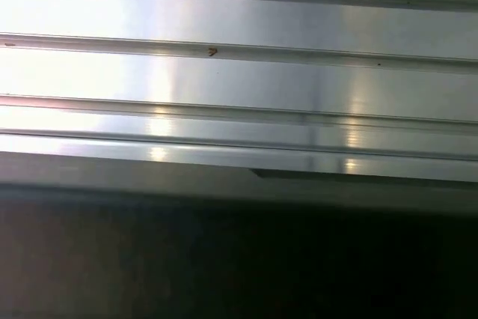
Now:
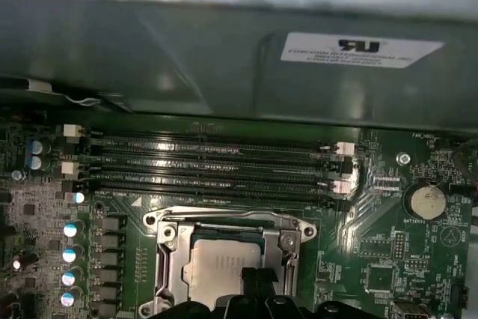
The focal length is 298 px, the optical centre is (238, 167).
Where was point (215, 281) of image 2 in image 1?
out of view
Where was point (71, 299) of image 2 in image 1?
out of view
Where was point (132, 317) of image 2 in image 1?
out of view
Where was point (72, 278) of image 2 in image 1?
out of view
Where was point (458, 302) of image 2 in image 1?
out of view
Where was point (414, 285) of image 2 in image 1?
out of view
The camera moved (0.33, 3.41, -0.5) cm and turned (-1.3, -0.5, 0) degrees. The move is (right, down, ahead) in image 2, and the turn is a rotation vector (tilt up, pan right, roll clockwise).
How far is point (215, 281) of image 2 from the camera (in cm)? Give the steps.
In image 1: out of view, so can't triangulate
Depth ≈ 17.2 cm
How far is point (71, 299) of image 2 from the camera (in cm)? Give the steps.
In image 1: out of view, so can't triangulate
Depth ≈ 17.3 cm
